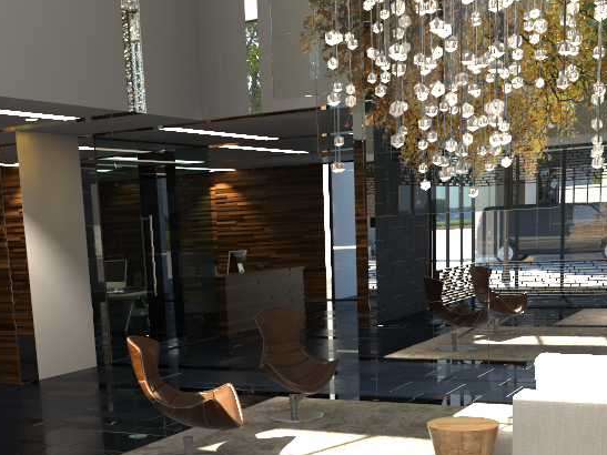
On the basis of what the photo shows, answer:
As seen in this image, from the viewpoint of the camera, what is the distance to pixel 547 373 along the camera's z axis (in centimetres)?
528

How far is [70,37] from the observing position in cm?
911

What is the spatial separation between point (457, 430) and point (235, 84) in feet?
21.3

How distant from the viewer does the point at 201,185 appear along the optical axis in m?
14.3

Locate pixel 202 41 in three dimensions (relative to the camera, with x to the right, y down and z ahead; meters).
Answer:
(-1.11, -1.97, 11.01)

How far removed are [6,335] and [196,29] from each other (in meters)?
3.97

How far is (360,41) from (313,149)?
7.23 metres

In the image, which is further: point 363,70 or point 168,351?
point 168,351

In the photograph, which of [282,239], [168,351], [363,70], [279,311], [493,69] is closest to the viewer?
[493,69]

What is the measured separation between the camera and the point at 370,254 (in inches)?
400

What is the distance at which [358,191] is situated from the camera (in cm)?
1021

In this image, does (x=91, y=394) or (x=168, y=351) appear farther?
(x=168, y=351)

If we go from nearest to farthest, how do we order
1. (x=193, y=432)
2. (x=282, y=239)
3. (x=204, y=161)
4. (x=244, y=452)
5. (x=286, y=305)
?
(x=244, y=452) < (x=193, y=432) < (x=204, y=161) < (x=286, y=305) < (x=282, y=239)

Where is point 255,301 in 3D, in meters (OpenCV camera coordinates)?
(-0.77, 1.18, 15.55)

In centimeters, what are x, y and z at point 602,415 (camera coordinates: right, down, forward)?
(153, 96, 493)

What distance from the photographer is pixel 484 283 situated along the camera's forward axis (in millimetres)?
9627

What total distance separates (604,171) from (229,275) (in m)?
7.14

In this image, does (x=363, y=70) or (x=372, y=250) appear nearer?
(x=363, y=70)

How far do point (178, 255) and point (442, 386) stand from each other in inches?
213

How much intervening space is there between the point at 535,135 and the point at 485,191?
0.60 m

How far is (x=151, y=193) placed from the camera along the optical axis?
43.1 feet

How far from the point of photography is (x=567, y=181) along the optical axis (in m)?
9.28

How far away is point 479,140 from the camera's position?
8.69 meters
